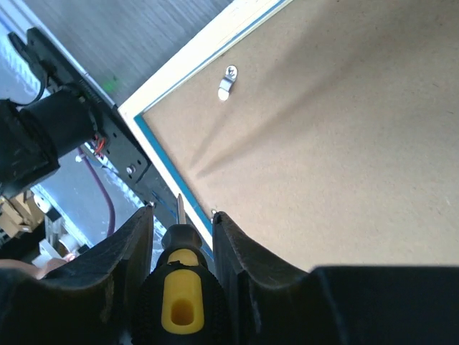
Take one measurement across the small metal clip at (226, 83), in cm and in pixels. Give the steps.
Real span ≈ 2.5 cm
Edges: (220, 99), (234, 66)
Span in pixels = √((234 - 220)² + (99 - 66)²) = 36 px
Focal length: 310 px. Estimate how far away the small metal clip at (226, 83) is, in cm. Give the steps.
Distance from the camera = focal length × real span / span in pixels = 310 × 2.5 / 36 = 21.5 cm
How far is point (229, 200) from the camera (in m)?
0.285
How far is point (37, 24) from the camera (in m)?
0.328
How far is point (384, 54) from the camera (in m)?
0.144
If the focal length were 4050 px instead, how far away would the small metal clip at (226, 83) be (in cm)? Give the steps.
Distance from the camera = focal length × real span / span in pixels = 4050 × 2.5 / 36 = 281.2 cm
